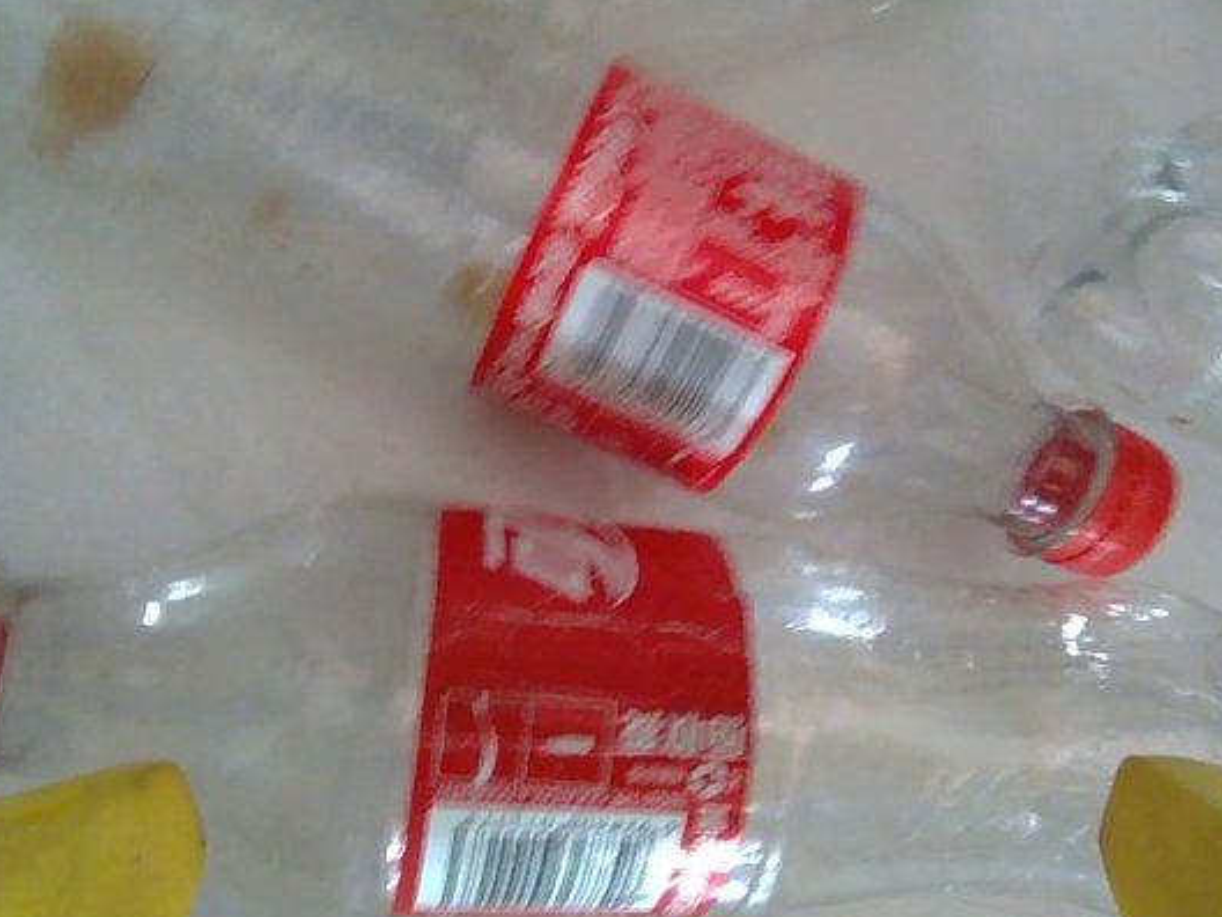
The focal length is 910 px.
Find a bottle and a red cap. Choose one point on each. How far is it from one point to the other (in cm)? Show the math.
Bottle: at (457, 712), depth ≈ 11.4 cm
Red cap: at (1109, 538), depth ≈ 16.8 cm
Gap in the image plane ≈ 11.2 cm
Depth gap = 16.8 − 11.4 = 5.4 cm
Distance = √(gap in the image plane² + depth gap²) = √(11.2² + 5.4²) = 12.4 cm
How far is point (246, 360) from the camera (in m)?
0.174
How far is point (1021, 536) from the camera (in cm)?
17.5
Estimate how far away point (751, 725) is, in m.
0.124
